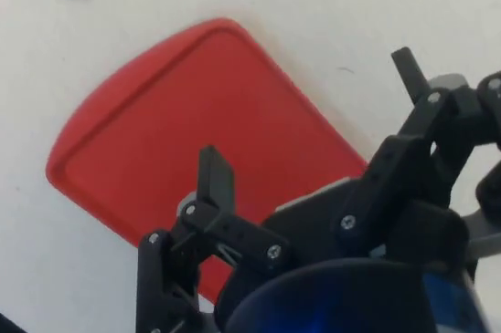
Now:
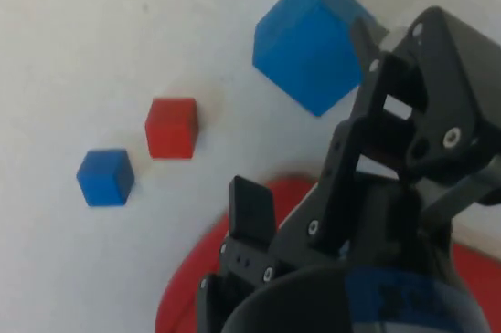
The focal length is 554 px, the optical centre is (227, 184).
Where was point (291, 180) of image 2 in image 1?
[230, 25]
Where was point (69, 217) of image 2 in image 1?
[9, 7]
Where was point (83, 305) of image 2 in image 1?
out of view
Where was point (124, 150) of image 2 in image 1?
out of view
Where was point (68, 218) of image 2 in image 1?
[7, 7]
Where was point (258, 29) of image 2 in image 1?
out of view
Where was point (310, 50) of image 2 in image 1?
out of view
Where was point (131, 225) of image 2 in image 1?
[67, 34]
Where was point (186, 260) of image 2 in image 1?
[114, 76]
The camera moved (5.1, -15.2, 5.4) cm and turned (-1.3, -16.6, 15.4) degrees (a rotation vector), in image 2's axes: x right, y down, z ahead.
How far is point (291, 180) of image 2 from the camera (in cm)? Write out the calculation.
Match in image 1: (230, 25)
Lens distortion: small
With the camera's turn undone = (230, 25) rotated by (1.3, 16.6, -15.4) degrees = (347, -11)
Disparity in y = -11 - 180 = -191 px
Pixels from centre = -11 - 184 = -195 px
Depth = (focal length * move down - pixels from centre * move ahead) / disparity = (554 * (-15.2) - (-195) * 5.4) / (-191) = (-8420.8 - (-1053)) / (-191) = -7367.8 / (-191) = 38.6 cm
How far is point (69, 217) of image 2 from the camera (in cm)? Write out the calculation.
Match in image 1: (9, 7)
Lens distortion: small
With the camera's turn undone = (9, 7) rotated by (1.3, 16.6, -15.4) degrees = (140, 47)
Disparity in y = 47 - 217 = -170 px
Pixels from centre = 47 - 184 = -137 px
Depth = (focal length * move down - pixels from centre * move ahead) / disparity = (554 * (-15.2) - (-137) * 5.4) / (-170) = (-8420.8 - (-739.8)) / (-170) = -7681 / (-170) = 45.2 cm
